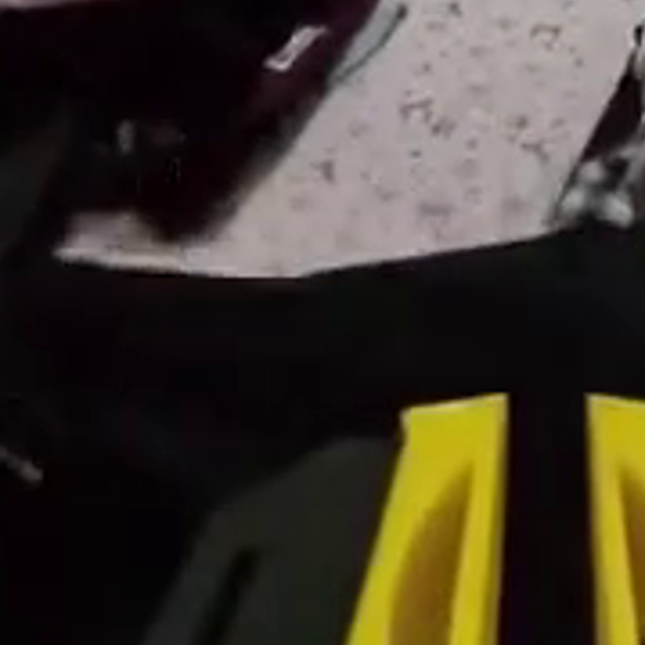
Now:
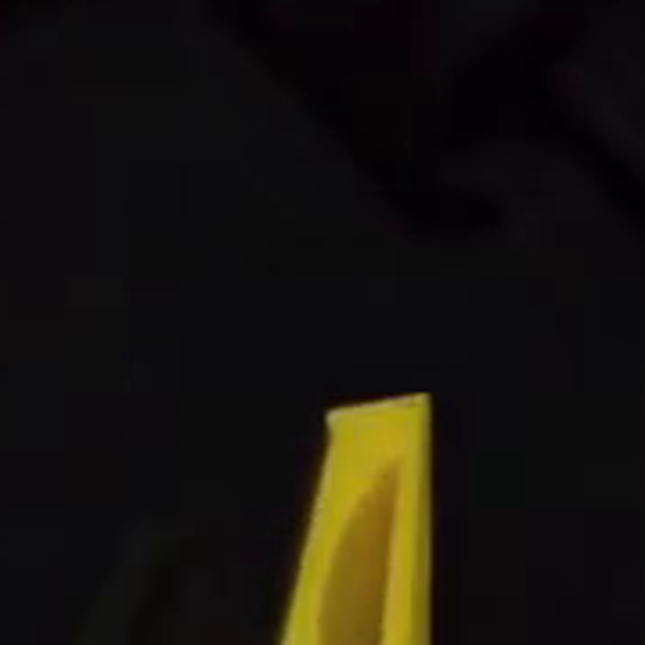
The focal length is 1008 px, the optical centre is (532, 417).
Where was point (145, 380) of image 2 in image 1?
out of view
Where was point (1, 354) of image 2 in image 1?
out of view
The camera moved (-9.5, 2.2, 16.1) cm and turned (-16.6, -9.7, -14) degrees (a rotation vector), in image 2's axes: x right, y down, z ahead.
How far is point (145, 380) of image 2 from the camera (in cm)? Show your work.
Match in image 1: out of view, so can't triangulate
Depth ~ 35.0 cm
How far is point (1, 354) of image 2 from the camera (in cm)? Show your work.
Match in image 1: out of view, so can't triangulate
Depth ~ 35.7 cm
